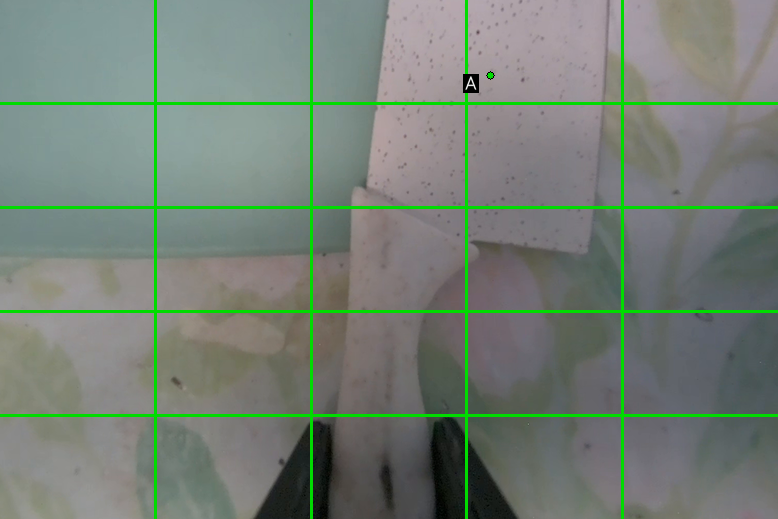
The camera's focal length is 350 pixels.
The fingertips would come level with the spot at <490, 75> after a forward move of 2 inches.
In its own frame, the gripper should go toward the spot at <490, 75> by 1 inch right and 3 inches up.
